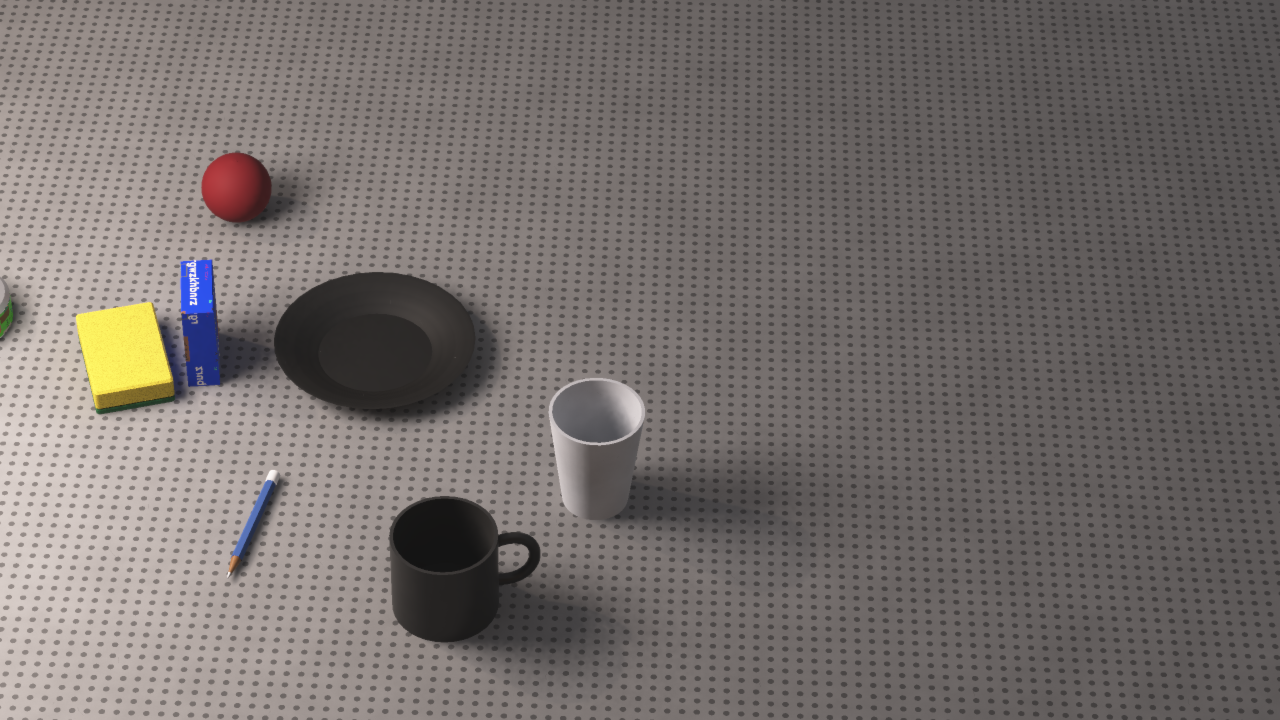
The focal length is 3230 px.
Q: is pixel (396, 599) more distant from the lens than pixel (77, 194)
Write 1 for yes and 0 for no.
A: 0
Q: Looking at this photo, what's the depth of the box at (200, 323)? Round it.
A: about 9 feet
Q: If I'm looking through this camera, how far away is the ball at (236, 187)? Round it.
A: about 10 feet
Q: Estimate the distance between the camera and the mug at (450, 567). Round it.
A: about 9 feet
